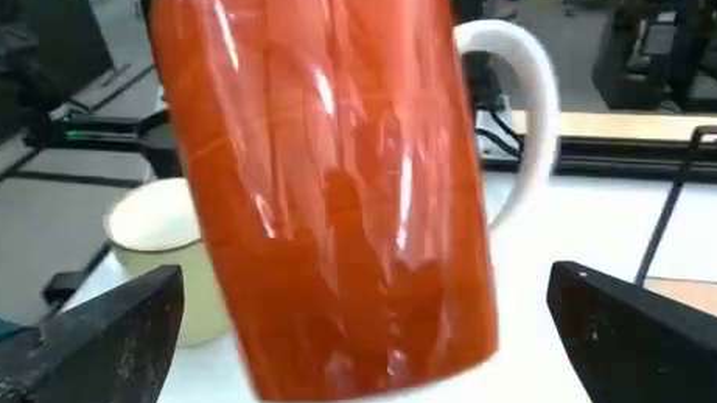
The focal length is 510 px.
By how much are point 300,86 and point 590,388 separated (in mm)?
77

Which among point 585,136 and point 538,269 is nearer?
point 538,269

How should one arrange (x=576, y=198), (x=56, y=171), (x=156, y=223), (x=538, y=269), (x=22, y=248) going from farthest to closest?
(x=56, y=171)
(x=22, y=248)
(x=576, y=198)
(x=538, y=269)
(x=156, y=223)

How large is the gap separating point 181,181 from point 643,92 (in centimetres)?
279.1

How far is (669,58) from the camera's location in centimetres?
254.9

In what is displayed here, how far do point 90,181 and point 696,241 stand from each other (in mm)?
2405

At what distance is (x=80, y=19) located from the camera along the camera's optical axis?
282.5 centimetres

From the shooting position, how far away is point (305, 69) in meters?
0.090

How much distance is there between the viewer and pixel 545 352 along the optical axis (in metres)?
0.418

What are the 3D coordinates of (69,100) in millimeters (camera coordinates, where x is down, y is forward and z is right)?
(-155, 732, -445)

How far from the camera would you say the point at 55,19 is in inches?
104.56

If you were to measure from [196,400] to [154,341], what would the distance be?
328 mm

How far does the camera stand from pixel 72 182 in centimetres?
227.2

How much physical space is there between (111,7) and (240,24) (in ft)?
14.826

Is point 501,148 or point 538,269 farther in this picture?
point 501,148

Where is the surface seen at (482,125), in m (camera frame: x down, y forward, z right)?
(-0.096, 0.649, 0.155)

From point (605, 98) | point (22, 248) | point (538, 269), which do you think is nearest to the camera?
point (538, 269)

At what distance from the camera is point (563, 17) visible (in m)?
3.846

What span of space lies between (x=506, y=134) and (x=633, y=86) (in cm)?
237.3

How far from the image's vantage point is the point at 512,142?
642 millimetres

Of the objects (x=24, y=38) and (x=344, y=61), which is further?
(x=24, y=38)

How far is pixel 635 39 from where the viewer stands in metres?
2.529

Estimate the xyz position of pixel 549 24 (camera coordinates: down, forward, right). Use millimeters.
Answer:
(-1295, 3768, 1386)
